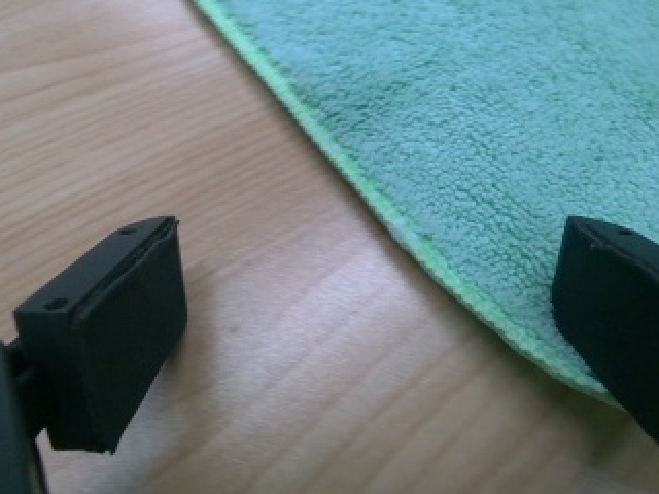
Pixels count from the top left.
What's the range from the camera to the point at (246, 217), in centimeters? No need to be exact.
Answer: Roughly 11 cm from the viewpoint.
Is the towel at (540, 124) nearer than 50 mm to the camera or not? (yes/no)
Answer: no
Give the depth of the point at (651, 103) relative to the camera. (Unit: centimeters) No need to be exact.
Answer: 12 cm, roughly.
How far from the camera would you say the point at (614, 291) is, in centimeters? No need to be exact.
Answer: About 7 cm.
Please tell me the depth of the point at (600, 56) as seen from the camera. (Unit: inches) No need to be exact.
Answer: It's about 5 in away.
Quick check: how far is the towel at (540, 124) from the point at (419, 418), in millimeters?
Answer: That's roughly 78 mm.
